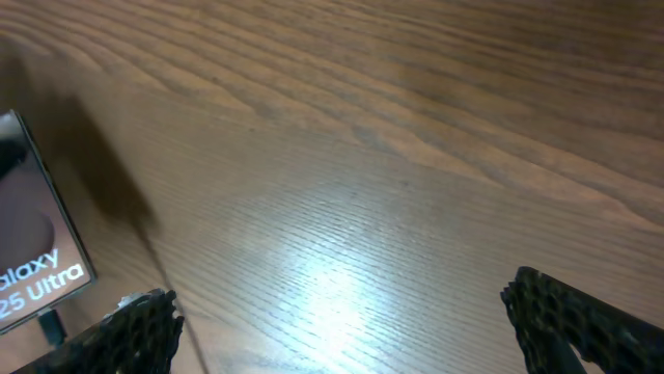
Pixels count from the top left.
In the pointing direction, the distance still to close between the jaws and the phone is 13.1 cm.
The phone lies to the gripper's left.
